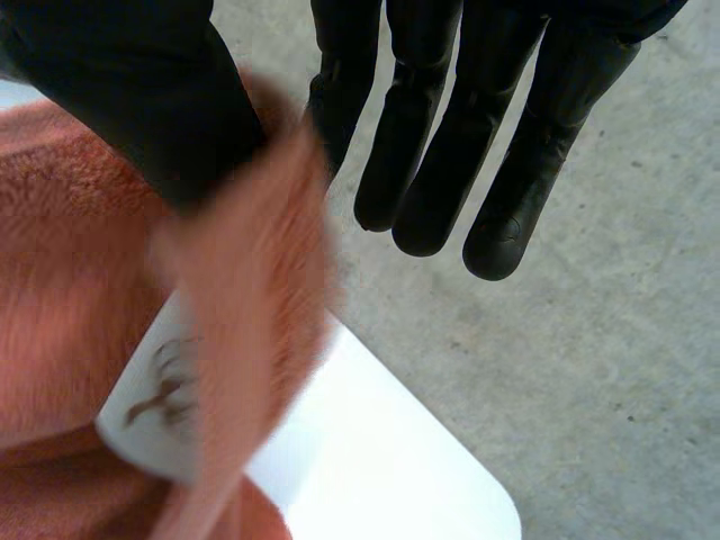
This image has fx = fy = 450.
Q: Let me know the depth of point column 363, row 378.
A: About 633 millimeters.
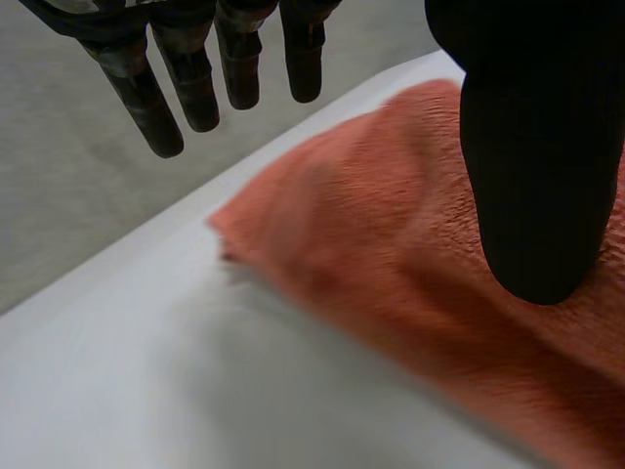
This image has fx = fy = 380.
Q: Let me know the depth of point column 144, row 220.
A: About 558 millimeters.
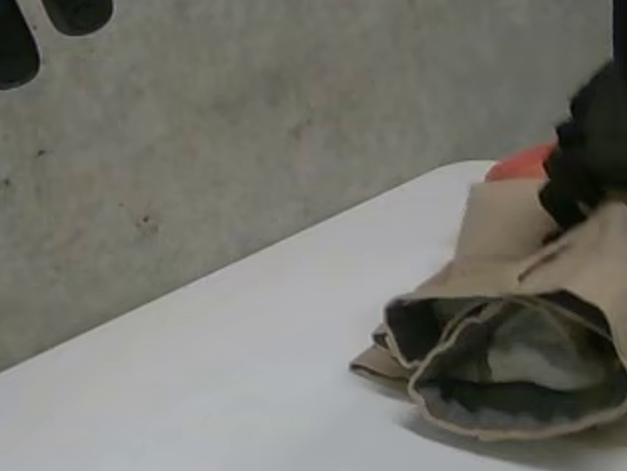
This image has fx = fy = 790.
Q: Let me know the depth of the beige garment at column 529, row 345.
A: About 433 millimeters.
